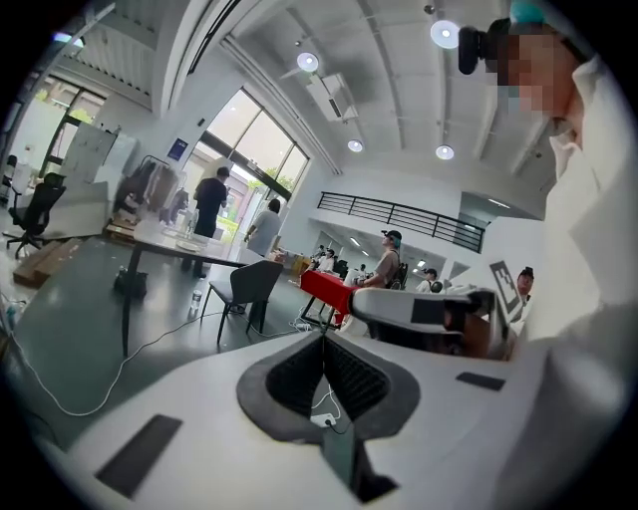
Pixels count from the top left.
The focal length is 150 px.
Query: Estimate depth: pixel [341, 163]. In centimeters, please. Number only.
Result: 618.6
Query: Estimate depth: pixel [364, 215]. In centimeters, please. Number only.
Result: 518.5
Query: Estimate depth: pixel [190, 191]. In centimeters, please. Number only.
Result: 277.3
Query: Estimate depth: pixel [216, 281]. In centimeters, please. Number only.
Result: 117.7
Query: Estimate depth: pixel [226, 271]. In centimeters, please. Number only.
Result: 268.3
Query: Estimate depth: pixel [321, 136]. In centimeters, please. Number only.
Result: 483.7
